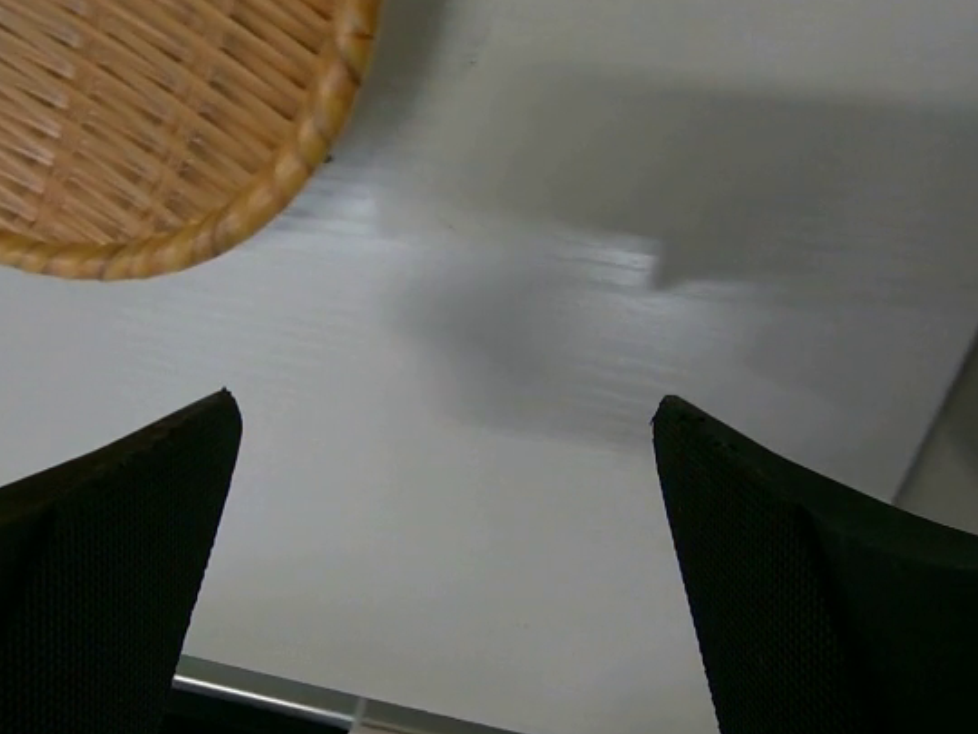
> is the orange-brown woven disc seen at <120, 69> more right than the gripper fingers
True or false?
False
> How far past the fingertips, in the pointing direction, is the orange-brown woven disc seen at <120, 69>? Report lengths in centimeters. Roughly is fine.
6
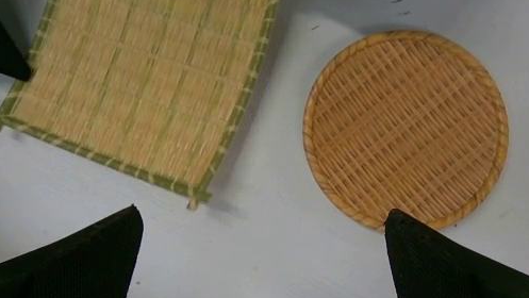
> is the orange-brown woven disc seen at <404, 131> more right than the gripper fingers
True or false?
True
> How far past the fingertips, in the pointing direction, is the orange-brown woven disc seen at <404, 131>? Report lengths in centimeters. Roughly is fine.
18
